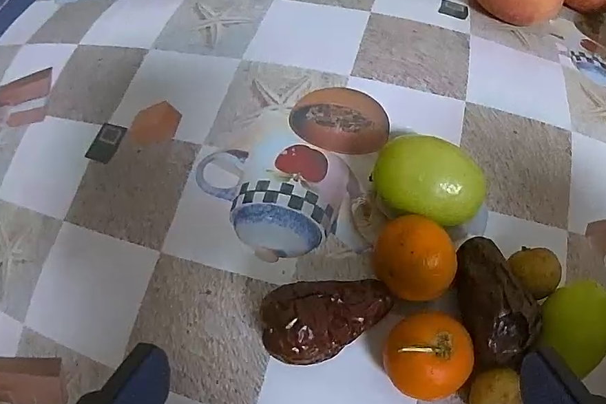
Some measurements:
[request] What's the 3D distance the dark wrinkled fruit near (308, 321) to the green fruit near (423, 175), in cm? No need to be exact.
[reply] 7 cm
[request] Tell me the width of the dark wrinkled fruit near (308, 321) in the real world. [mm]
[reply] 29 mm
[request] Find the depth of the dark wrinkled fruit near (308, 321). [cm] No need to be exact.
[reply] 15 cm
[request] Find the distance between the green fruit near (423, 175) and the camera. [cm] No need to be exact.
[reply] 17 cm
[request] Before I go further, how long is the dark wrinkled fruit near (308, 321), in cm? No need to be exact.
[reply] 5 cm
